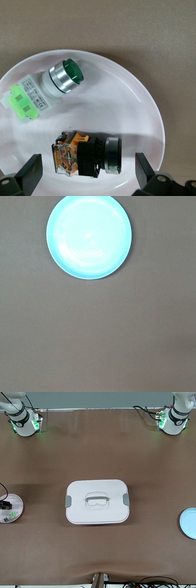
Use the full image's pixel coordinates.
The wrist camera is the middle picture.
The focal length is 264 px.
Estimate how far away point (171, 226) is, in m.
0.572
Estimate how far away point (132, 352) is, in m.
0.630
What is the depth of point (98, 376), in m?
0.644
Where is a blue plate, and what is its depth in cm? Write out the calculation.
Pixel: (89, 234)
Endpoints: (46, 234), (132, 234)
Span in the image = 132 - 46 = 86 px
Real span ≈ 18.6 cm
Depth = focal length * real span / span in the image = 264 * 18.6 / 86 = 57.1 cm
